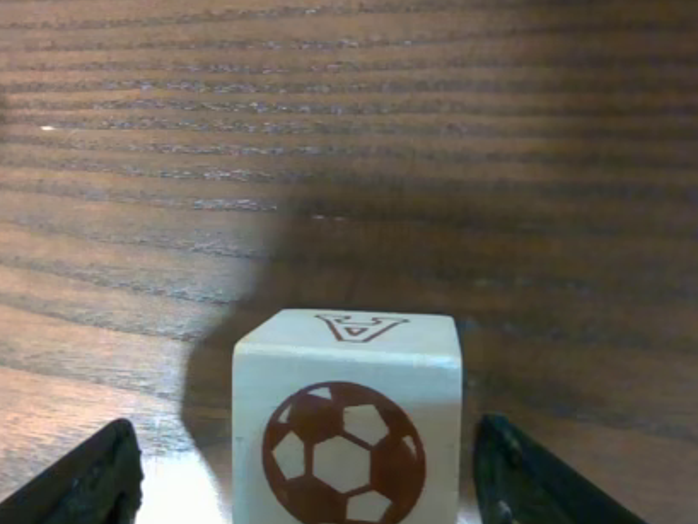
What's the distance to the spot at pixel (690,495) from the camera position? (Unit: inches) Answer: 3.8 inches
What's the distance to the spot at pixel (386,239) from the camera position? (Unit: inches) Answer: 3.9 inches
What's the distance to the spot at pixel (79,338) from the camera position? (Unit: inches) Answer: 4.3 inches
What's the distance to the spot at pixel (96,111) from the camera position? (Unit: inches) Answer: 4.2 inches
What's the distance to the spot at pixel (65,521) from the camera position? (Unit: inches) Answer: 2.5 inches
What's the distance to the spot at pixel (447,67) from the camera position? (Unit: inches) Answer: 3.8 inches
